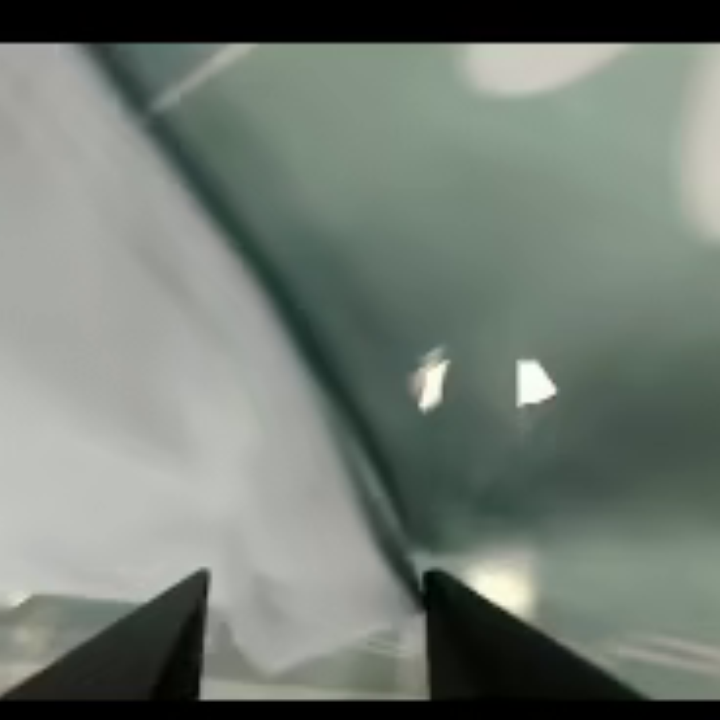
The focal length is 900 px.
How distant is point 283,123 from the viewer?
0.133 metres

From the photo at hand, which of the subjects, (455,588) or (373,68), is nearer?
(373,68)

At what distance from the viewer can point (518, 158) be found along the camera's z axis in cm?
12.3

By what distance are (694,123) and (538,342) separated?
43 mm

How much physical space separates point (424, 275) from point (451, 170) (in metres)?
0.020

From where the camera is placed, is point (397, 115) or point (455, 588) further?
point (455, 588)

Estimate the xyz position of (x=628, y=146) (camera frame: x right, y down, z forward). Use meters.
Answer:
(0.033, -0.027, 0.116)

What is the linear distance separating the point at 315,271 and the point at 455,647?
7.5cm

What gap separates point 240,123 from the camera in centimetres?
13.5

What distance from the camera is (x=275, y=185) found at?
5.55 inches

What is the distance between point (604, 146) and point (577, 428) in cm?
5.3

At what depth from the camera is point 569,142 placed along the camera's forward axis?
4.68 inches

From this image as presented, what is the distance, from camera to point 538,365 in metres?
0.147

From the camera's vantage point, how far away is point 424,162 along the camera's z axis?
12.9 cm

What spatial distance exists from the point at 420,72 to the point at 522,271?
0.033m

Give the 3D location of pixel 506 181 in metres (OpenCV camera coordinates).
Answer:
(0.020, -0.024, 0.126)

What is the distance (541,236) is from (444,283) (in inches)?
0.72

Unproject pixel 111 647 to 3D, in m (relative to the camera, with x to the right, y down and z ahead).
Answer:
(-0.041, 0.047, 0.143)

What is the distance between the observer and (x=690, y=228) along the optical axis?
121mm

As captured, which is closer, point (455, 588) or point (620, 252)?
point (620, 252)

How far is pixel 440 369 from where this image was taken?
6.13 inches
